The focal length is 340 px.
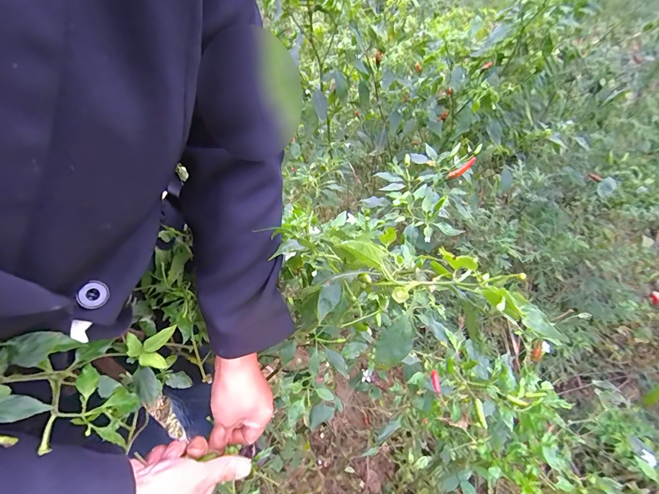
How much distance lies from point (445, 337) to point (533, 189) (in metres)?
0.849

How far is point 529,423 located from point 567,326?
0.797 m

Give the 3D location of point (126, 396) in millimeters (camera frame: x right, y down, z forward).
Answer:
(-162, 119, 269)

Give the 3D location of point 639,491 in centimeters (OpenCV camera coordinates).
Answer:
(30.4, 24.0, 32.9)

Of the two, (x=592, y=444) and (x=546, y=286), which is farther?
(x=546, y=286)

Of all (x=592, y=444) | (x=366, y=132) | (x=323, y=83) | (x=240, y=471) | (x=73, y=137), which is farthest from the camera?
(x=592, y=444)

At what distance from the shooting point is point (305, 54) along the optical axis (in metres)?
0.615

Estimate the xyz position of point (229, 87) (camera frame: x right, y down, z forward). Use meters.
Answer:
(-0.069, -0.110, 0.232)

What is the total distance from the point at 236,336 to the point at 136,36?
251mm

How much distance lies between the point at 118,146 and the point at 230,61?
0.102 metres

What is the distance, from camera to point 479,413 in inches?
15.55

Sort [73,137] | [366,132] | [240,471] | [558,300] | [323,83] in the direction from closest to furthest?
[73,137] → [240,471] → [323,83] → [366,132] → [558,300]

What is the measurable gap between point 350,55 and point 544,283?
3.155ft

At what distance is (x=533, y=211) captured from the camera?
3.622 feet

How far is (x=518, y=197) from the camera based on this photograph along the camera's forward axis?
112.8 cm

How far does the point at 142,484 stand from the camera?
26.2 centimetres

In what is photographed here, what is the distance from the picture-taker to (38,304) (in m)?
0.155

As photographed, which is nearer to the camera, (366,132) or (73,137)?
(73,137)

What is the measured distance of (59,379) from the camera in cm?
24.7

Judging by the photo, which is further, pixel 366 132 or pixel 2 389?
pixel 366 132

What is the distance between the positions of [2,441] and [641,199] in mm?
1540

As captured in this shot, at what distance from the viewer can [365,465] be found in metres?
0.898

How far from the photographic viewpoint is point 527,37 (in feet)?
1.788
